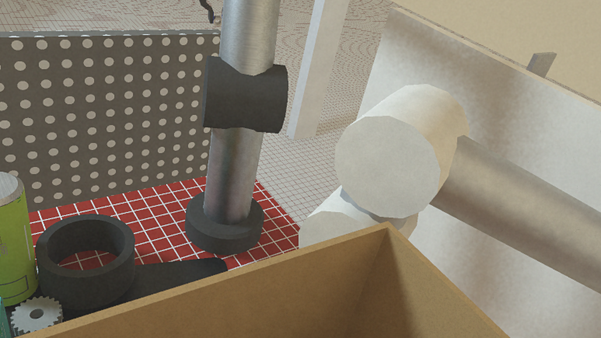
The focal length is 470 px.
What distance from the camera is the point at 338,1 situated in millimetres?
2107

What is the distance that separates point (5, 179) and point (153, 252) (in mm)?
191

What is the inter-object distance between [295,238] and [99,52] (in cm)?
37.9

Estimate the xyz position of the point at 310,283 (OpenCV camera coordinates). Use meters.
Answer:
(0.007, 0.079, 0.321)

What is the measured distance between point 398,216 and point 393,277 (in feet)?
0.167

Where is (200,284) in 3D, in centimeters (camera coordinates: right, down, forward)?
(-5.5, 6.4, 25.9)

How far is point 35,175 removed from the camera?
2.322ft

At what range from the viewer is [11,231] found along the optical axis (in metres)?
0.420

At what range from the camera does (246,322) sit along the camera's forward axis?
30.4 centimetres

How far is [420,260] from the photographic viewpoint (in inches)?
12.41

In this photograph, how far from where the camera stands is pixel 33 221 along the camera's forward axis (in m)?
0.569

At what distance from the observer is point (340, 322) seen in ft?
1.265

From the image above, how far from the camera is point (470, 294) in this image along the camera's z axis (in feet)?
2.395

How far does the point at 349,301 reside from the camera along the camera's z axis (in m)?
0.373

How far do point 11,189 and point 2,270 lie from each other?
8.2 centimetres

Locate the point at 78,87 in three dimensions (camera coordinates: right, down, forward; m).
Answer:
(-0.316, -0.116, 0.671)
